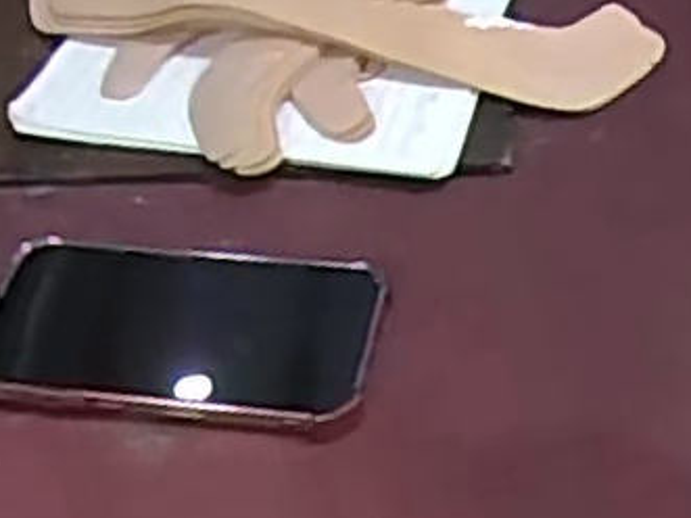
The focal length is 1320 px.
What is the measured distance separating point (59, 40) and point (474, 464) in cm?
31.1

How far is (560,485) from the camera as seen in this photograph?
436 mm

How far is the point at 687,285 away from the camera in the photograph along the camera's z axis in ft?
1.596

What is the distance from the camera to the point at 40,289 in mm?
519

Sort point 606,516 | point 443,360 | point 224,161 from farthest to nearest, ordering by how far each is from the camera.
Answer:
point 224,161, point 443,360, point 606,516

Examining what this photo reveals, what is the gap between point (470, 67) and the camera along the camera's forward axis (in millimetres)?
568

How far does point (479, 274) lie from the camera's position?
50.2 cm

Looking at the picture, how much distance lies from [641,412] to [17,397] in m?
0.224

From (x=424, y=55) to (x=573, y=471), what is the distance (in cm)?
21.4

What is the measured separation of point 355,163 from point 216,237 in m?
0.066

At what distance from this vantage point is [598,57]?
0.576 m

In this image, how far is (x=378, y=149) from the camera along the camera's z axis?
0.550 meters

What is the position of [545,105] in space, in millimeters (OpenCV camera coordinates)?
(86, -66, 562)

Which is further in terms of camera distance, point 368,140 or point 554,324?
point 368,140

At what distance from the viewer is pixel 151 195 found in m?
0.559

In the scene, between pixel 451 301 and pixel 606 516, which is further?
pixel 451 301

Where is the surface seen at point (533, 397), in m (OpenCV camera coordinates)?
(0.066, 0.049, 0.459)

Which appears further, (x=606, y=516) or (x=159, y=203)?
(x=159, y=203)

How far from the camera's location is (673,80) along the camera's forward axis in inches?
22.44

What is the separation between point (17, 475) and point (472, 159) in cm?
21.9

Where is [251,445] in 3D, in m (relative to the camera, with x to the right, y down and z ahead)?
(-0.033, 0.065, 0.461)

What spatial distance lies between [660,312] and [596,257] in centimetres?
3.7

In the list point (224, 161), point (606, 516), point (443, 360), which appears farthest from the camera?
point (224, 161)
